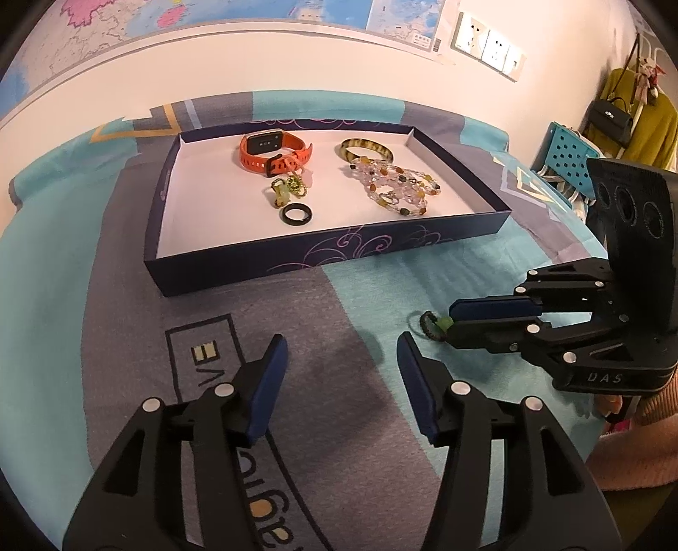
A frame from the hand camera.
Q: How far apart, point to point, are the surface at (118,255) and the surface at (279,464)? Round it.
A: 17 centimeters.
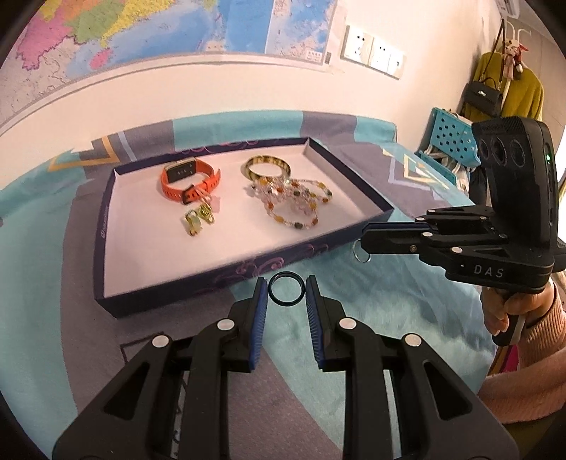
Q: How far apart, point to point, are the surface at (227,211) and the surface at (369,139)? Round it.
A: 48 centimeters.
